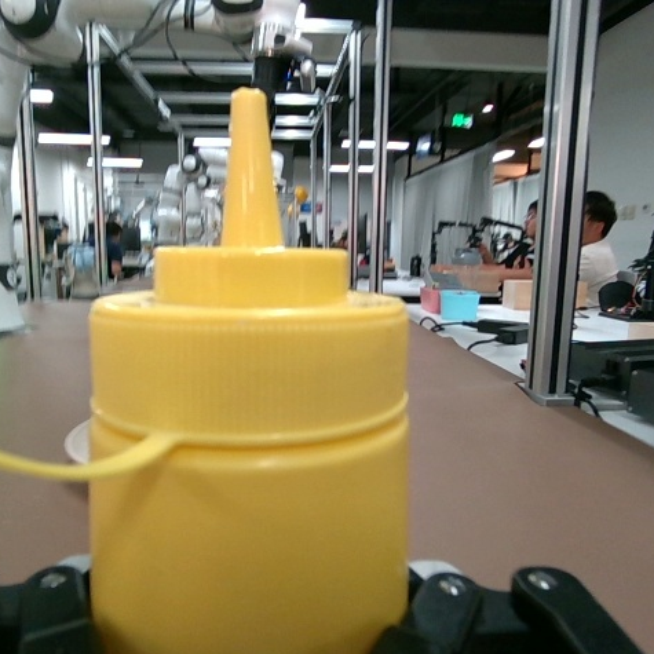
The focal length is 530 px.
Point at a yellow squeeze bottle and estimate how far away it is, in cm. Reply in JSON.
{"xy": [251, 547], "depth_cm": 8.0}
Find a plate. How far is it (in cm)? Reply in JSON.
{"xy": [76, 444], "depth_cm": 45.7}
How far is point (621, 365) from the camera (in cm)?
70.2
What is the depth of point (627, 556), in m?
0.336
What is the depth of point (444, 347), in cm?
104.2
